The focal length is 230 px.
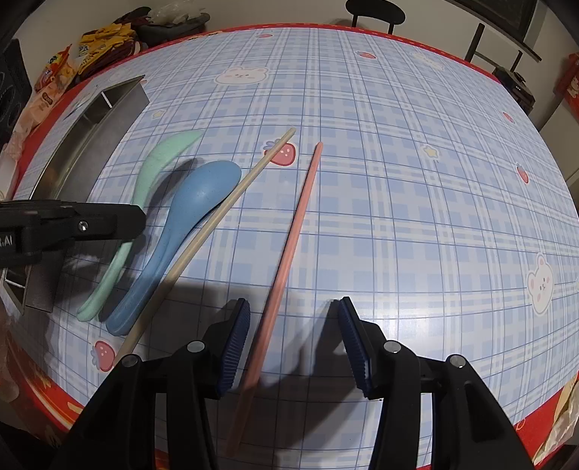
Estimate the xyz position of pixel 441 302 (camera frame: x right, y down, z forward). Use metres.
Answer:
(0.099, 0.043, 0.123)

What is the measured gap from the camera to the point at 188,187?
14.3 centimetres

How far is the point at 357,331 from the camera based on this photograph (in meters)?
0.086

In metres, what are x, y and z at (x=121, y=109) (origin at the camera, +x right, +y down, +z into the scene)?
(-0.185, -0.141, 0.178)

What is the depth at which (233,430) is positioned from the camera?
97 mm

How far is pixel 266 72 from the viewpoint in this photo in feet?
0.753

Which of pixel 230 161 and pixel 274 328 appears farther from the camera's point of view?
pixel 230 161

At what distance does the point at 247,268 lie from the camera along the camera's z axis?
0.137 m

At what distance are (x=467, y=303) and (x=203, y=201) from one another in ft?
0.629

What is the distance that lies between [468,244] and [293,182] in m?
0.142

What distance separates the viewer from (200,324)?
0.408 ft

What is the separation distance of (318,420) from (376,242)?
0.116 meters

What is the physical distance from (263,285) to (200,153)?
123 millimetres

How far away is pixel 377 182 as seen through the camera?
16.0cm

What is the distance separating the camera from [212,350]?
0.075 metres

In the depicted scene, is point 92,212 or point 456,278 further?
point 456,278

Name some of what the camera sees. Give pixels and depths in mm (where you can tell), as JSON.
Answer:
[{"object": "long metal tray", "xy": [92, 143]}, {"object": "pink chopstick", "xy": [293, 227], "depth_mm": 145}, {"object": "beige chopstick", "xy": [225, 207], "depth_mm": 151}, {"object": "chair", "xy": [372, 7]}, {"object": "blue spoon", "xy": [195, 203], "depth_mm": 140}]

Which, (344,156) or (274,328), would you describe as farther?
(344,156)
